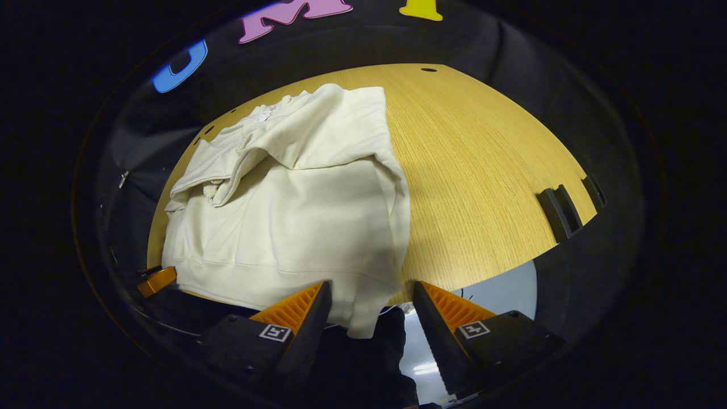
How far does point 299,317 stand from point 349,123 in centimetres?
28.9

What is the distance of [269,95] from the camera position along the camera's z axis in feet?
1.60

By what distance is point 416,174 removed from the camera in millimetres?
205

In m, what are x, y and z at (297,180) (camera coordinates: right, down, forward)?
(-0.085, -0.041, 0.218)

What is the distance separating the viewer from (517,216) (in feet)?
0.52

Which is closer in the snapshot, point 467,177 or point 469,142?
point 467,177

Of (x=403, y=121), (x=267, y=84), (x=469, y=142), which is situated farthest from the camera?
(x=267, y=84)

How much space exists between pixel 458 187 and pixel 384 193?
88 mm

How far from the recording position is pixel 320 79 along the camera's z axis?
47.5cm

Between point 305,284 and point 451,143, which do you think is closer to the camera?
point 305,284

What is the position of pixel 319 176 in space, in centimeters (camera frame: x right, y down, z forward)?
(-5.5, -4.4, 21.4)

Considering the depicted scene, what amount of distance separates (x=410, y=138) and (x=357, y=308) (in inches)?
9.72

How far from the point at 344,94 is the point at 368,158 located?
22.4 cm

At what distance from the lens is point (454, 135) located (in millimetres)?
231

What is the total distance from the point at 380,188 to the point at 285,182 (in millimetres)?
120

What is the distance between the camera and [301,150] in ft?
0.77

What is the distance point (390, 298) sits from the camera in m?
0.14

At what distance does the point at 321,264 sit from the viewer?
0.16 m

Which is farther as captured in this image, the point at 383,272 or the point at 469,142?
the point at 469,142

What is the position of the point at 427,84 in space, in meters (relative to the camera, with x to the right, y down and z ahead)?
(0.164, -0.363, 0.344)

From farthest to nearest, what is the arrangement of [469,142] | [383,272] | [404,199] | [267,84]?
[267,84], [469,142], [404,199], [383,272]

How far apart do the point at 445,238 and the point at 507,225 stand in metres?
0.08

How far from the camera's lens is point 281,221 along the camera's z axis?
18.2 cm
